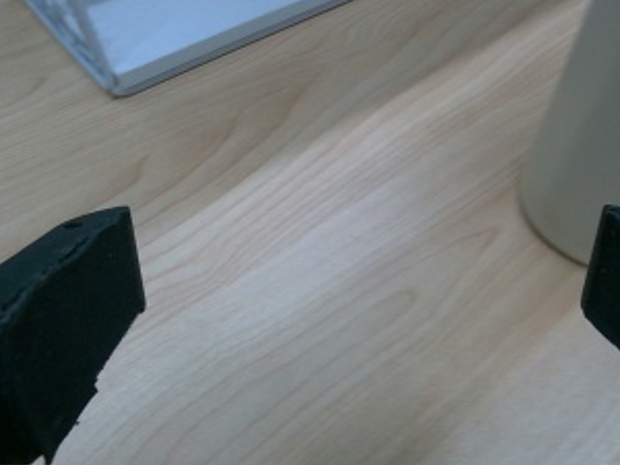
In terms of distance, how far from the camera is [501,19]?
0.957 ft

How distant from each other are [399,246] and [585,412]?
87mm

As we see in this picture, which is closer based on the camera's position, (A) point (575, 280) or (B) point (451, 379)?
(B) point (451, 379)

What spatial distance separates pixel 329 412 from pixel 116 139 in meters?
0.167

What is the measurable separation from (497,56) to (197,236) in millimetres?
208

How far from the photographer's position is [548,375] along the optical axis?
0.152 meters

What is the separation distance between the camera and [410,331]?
0.534 ft

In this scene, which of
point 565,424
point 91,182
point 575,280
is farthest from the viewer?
point 91,182

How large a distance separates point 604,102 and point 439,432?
11.8cm

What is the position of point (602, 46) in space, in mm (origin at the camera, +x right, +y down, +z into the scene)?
(90, -57, 133)

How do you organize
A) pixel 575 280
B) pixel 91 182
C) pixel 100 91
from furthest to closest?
pixel 100 91, pixel 91 182, pixel 575 280

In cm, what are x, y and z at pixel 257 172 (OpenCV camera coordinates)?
(-2.4, -2.8, 21.2)

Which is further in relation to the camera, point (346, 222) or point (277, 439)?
point (346, 222)

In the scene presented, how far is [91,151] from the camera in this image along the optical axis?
8.75 inches

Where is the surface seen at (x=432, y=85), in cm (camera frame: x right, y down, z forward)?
(7.0, -8.3, 25.0)

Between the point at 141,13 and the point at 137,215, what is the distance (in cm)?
14.4

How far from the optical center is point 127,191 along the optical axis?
20.7cm

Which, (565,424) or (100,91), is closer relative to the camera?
(565,424)

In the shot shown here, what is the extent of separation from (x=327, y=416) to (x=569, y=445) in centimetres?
7.8

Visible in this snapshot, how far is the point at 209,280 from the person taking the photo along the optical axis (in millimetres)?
178

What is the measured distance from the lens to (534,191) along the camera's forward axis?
183 mm

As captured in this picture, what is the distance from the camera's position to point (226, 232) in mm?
191

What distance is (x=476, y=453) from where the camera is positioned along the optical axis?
0.138 meters
